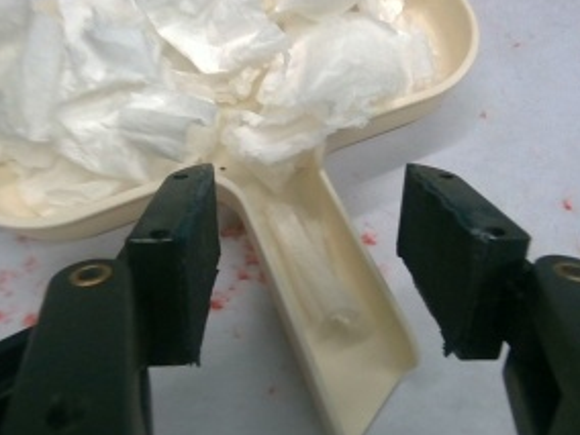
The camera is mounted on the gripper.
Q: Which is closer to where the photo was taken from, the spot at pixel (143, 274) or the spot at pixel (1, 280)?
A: The spot at pixel (143, 274).
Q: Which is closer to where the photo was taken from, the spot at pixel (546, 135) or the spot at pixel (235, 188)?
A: The spot at pixel (235, 188).
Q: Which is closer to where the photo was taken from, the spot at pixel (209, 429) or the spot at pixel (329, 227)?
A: The spot at pixel (209, 429).
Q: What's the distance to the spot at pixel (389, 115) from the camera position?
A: Approximately 13.7 cm.
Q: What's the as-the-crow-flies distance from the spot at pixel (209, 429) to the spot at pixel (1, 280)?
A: Approximately 7.3 cm.
